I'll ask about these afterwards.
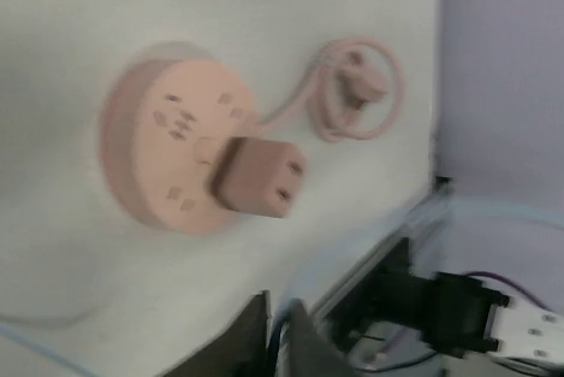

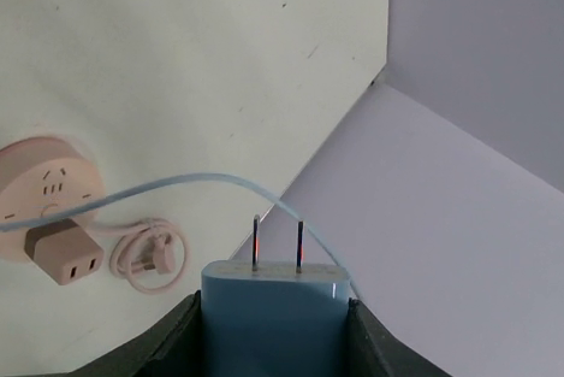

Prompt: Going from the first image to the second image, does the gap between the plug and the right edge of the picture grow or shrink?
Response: grow

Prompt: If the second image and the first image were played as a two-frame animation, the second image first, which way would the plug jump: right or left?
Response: right

